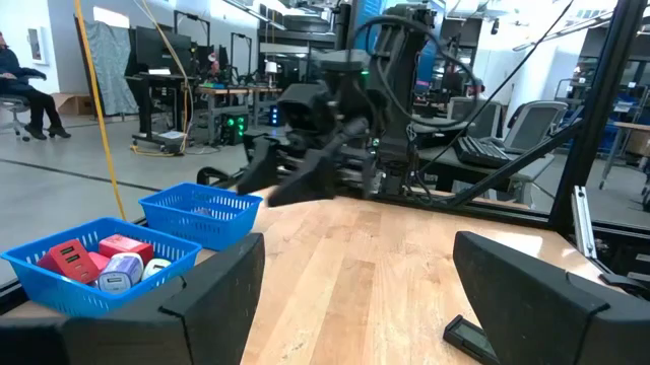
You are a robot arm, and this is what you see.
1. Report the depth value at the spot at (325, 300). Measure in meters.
I'd say 0.392 meters.
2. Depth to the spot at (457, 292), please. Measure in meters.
0.439 meters.
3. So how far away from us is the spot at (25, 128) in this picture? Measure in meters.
That's 3.675 meters.
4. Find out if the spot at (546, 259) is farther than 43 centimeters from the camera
Yep.
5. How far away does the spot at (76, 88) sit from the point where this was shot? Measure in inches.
Approximately 177.9 inches.
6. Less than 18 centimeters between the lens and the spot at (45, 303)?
Nope.
